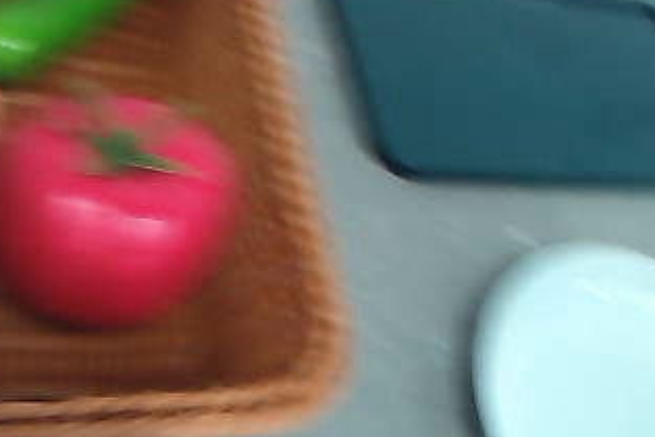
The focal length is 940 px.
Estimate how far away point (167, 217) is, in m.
0.298
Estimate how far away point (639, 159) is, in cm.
54.9
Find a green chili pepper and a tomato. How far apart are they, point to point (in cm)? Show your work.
Green chili pepper: pixel (38, 21), depth ≈ 36.9 cm
Tomato: pixel (111, 198), depth ≈ 29.2 cm
Offset across the image ≈ 9.0 cm
Depth offset = 36.9 - 29.2 = 7.7 cm
Distance = sqrt(offset across the image^2 + depth offset^2) = sqrt(9.0^2 + 7.7^2) = 11.8 cm
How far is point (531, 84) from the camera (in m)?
0.548
